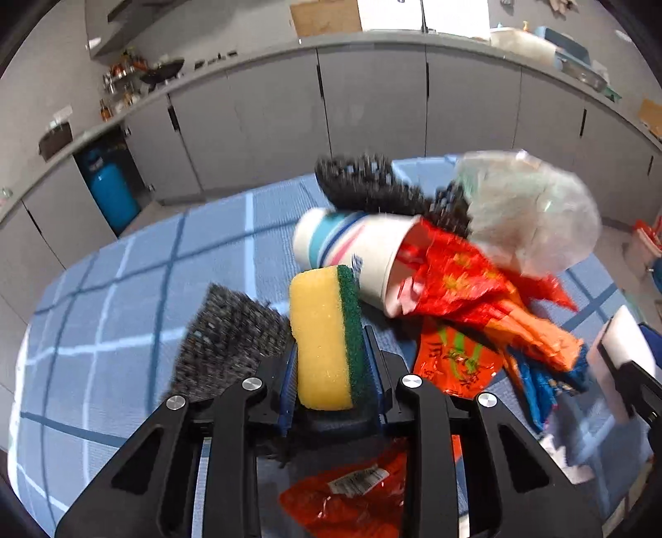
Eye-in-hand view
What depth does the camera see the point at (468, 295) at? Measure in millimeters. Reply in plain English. In this image, the depth of the point at (468, 295) is roughly 135 mm.
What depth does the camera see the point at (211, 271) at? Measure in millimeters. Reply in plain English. In this image, the depth of the point at (211, 271) is roughly 243 mm.
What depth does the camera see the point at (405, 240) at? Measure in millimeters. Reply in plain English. In this image, the depth of the point at (405, 240) is roughly 151 mm.
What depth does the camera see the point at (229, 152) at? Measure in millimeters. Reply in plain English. In this image, the depth of the point at (229, 152) is roughly 1145 mm.
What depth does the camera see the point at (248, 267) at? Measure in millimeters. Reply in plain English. In this image, the depth of the point at (248, 267) is roughly 237 mm.
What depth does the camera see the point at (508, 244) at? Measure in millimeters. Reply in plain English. In this image, the depth of the point at (508, 244) is roughly 139 mm.
